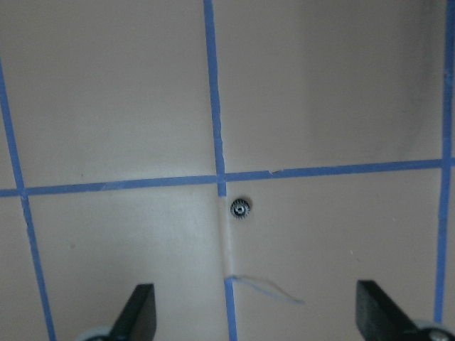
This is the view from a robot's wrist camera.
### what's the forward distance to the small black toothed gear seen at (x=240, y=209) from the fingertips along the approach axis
21.8 centimeters more.

